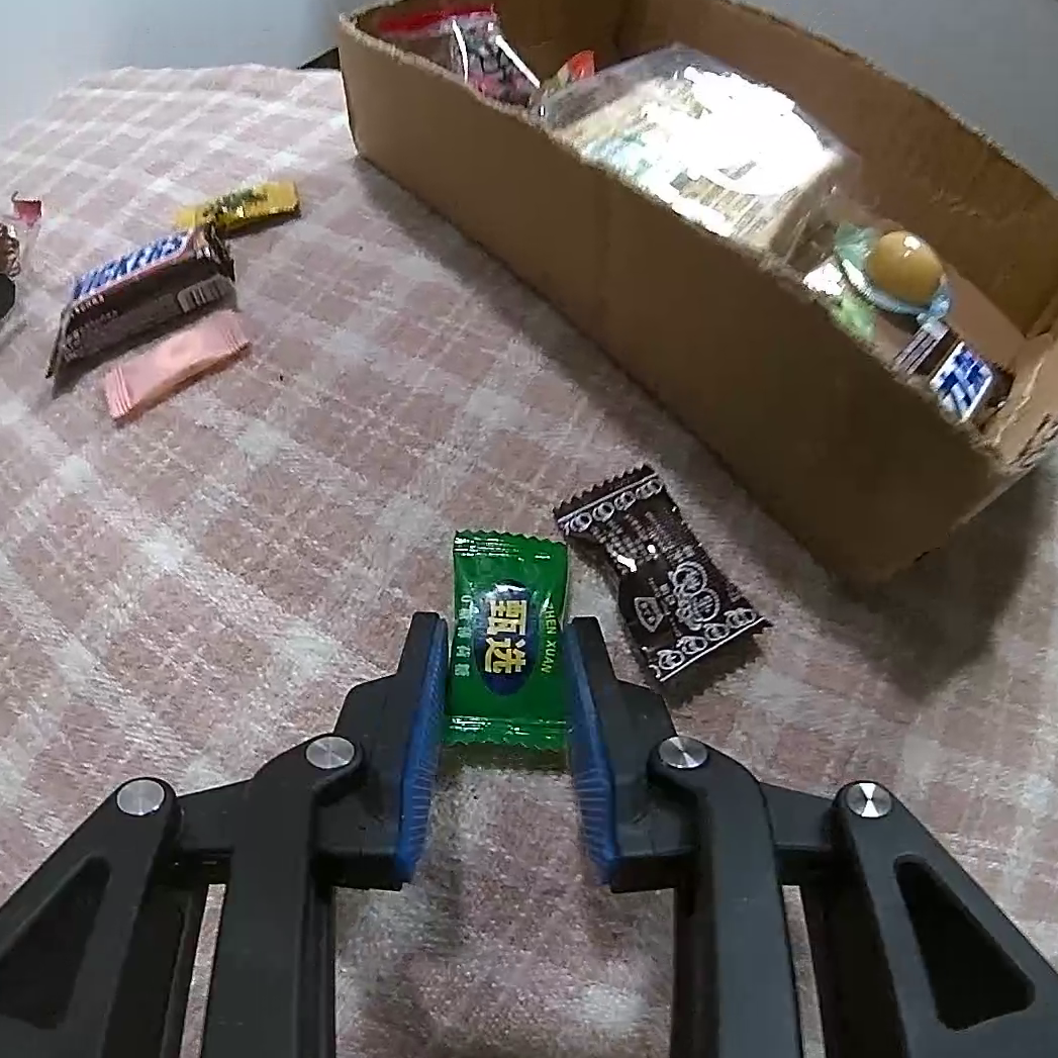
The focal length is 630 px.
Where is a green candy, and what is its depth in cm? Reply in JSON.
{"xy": [506, 696], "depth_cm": 11.2}
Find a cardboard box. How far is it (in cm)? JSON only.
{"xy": [849, 455], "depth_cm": 11.2}
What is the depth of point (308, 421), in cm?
16.3
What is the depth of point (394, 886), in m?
0.064
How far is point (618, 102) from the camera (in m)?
0.178
